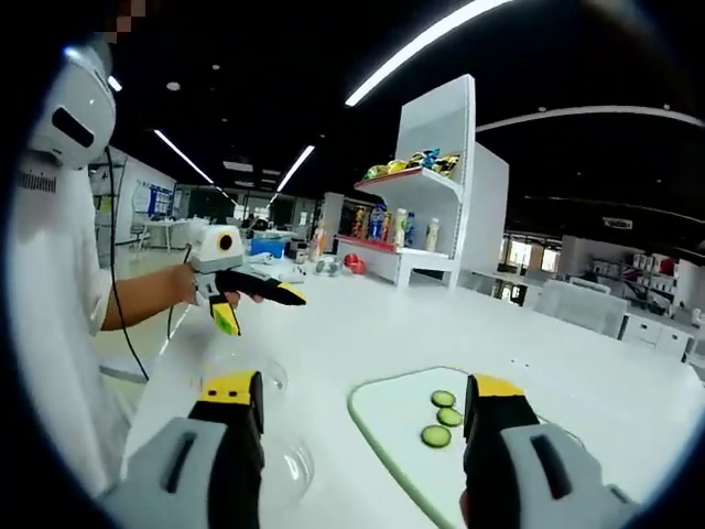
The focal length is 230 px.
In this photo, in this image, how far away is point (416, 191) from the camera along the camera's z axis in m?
1.225

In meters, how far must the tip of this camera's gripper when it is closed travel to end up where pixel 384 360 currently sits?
0.254

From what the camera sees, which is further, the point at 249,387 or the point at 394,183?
the point at 394,183

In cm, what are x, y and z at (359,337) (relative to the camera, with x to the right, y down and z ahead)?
(-1.4, 14.1, 43.8)

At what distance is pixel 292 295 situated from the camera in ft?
1.036

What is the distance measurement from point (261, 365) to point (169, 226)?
6.326 meters

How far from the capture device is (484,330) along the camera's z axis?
549 millimetres

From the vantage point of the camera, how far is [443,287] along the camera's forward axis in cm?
115.6

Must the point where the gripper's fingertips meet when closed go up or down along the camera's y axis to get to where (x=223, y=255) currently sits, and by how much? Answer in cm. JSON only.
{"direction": "up", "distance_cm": 7.0}

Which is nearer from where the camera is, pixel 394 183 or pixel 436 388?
pixel 436 388

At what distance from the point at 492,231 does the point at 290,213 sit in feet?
17.421

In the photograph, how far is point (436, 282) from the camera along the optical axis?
1243 mm

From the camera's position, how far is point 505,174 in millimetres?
2976

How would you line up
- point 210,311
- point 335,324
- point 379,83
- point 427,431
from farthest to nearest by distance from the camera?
point 379,83
point 335,324
point 210,311
point 427,431

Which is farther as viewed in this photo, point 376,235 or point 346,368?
point 376,235

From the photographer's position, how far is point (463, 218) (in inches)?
43.84

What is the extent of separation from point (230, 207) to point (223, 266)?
22.209ft

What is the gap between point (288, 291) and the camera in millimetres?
316

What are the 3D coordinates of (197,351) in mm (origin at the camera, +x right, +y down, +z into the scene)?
(-254, 129, 263)

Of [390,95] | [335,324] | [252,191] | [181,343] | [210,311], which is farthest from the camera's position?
[252,191]

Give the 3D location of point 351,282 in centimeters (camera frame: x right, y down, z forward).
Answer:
(-6.0, 7.0, 93.9)

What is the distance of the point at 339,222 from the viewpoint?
6.717 meters

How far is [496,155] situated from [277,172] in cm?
558.6

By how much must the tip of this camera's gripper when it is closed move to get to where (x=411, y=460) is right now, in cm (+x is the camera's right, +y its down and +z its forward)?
(3.0, 12.4, 2.7)

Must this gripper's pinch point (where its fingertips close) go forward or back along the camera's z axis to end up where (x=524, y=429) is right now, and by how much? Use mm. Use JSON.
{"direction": "back", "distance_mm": 81}

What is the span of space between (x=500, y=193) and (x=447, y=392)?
3.515 m

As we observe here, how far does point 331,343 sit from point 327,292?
1.152ft
